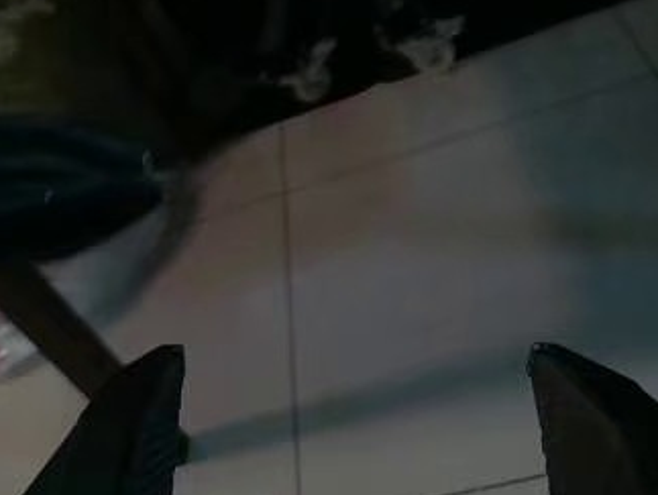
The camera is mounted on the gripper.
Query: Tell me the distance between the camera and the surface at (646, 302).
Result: About 88.6 cm.
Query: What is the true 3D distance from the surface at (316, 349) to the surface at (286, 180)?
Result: About 33.4 cm.
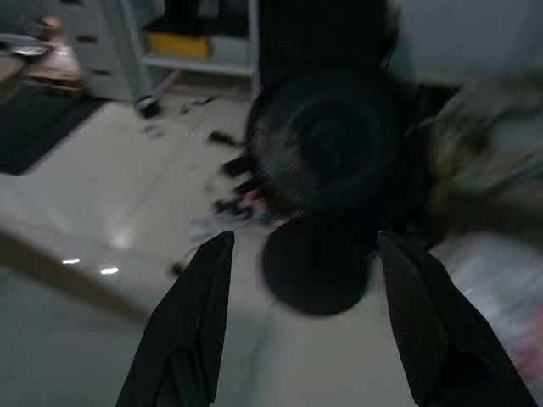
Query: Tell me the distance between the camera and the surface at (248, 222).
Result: About 106.2 cm.
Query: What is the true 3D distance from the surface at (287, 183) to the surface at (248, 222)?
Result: About 42.2 cm.
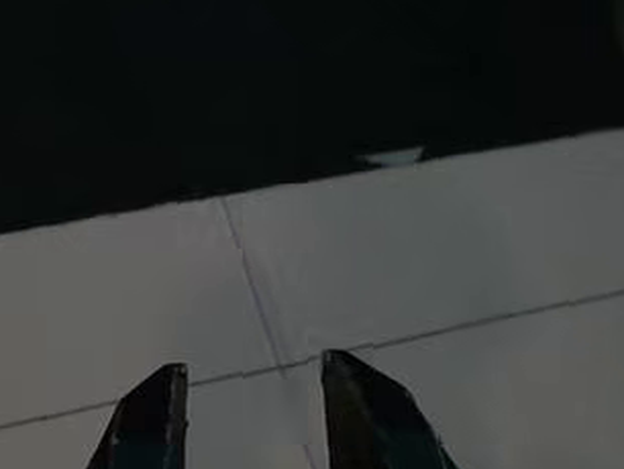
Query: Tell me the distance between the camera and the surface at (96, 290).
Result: About 81.3 cm.
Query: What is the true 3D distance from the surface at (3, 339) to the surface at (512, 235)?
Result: About 55.8 cm.
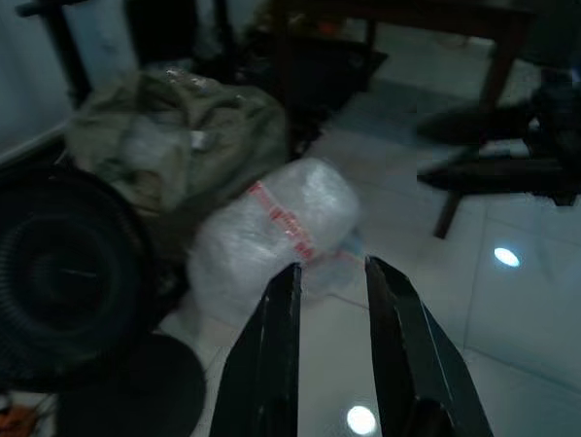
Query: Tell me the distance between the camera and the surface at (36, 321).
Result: About 54.9 cm.
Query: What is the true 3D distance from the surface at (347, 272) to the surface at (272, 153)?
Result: About 39.1 cm.
